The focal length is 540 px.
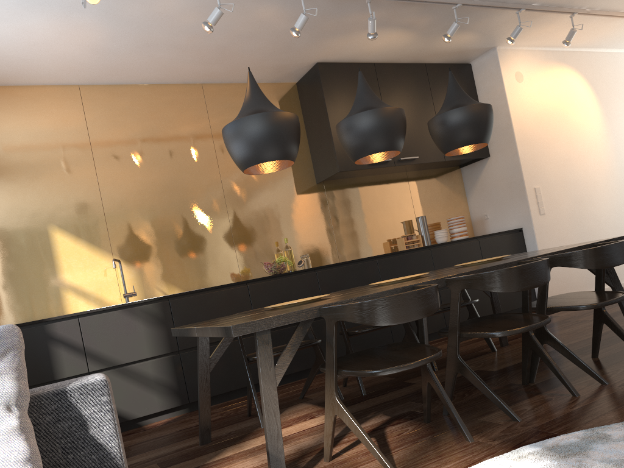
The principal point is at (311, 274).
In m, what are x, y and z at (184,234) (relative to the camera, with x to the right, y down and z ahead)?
(-1.14, -0.35, 4.82)

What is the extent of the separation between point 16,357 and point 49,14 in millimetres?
3022

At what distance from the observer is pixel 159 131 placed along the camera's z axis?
15.8 ft

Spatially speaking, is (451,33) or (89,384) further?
(451,33)

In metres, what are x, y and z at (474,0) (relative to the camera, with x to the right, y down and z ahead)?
(1.34, -2.27, 4.45)

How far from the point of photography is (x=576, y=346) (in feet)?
11.8

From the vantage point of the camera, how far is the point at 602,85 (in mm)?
6353

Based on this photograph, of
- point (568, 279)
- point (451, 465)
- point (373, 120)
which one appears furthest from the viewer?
point (568, 279)

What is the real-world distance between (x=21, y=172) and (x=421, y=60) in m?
3.93

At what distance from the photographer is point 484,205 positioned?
6.14 m

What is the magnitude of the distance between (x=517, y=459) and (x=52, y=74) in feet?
14.0

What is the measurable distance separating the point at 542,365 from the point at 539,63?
13.2ft

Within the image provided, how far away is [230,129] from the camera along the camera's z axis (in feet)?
8.82

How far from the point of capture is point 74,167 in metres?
4.46

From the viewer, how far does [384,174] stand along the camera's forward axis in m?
5.86

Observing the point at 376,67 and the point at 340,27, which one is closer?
the point at 340,27

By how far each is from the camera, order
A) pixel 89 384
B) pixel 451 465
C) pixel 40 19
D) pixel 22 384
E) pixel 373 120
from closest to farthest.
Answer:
1. pixel 22 384
2. pixel 89 384
3. pixel 451 465
4. pixel 373 120
5. pixel 40 19

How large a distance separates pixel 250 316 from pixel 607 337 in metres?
2.60

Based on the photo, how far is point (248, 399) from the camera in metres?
3.37

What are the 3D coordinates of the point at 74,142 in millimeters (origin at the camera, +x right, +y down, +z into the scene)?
(-1977, -1094, 4478)

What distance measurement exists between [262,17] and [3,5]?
1713 mm

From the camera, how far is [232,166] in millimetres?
5083
